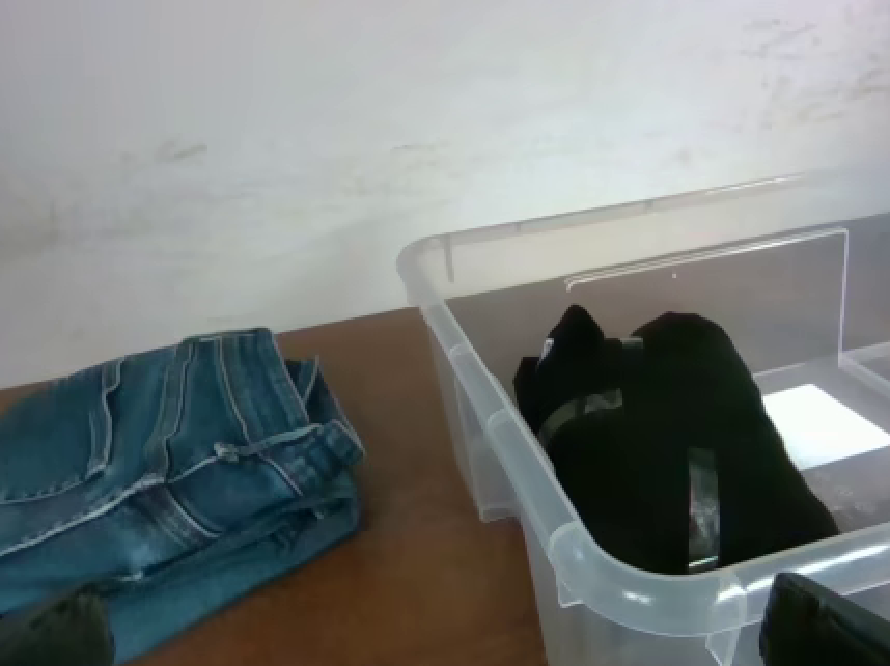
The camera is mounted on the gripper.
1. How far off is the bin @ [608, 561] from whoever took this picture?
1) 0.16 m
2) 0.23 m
1
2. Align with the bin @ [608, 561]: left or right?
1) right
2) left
1
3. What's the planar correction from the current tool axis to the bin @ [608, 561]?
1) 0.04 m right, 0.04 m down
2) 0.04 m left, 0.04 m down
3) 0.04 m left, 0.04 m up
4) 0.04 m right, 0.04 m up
1
